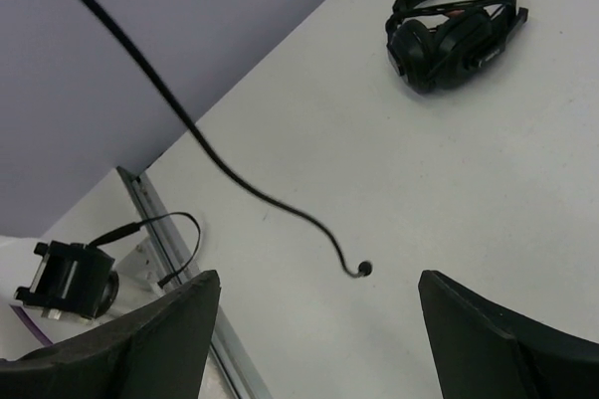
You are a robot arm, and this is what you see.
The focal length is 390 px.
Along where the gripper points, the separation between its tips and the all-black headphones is 0.345 m.
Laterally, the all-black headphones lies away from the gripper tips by 0.138 m right.
